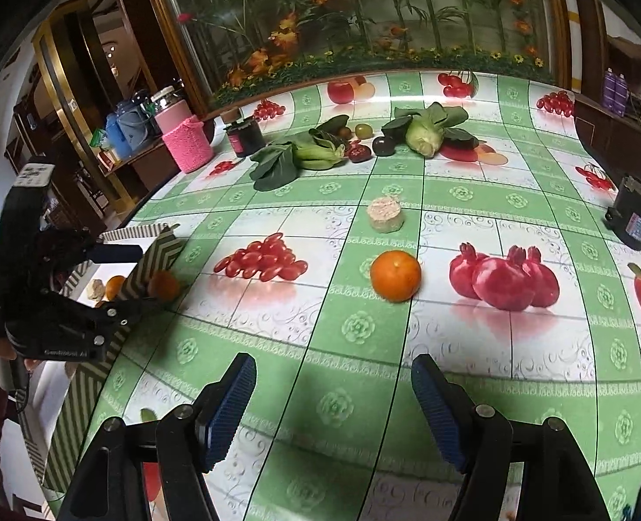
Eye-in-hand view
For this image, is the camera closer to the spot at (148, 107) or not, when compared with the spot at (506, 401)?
No
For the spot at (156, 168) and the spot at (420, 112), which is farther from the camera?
The spot at (156, 168)
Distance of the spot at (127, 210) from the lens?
Around 6.2 ft
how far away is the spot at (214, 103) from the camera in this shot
Around 4.0 ft
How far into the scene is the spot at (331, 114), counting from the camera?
Around 1.5 ft
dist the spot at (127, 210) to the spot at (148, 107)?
Around 3.4 ft
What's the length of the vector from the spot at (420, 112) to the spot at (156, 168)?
Around 5.3 ft
